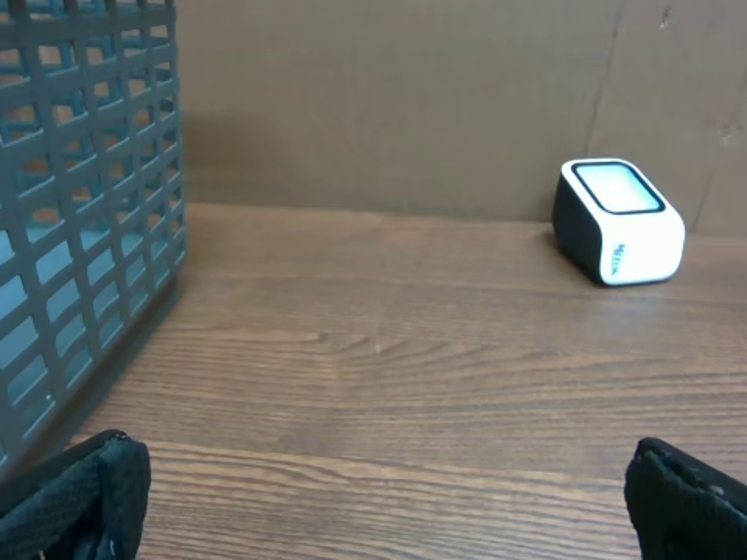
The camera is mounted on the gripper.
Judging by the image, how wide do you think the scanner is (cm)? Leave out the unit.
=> 12.2
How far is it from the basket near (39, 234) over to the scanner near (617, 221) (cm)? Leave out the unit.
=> 44.2
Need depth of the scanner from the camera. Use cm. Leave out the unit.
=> 46.2
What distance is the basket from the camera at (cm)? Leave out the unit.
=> 24.9
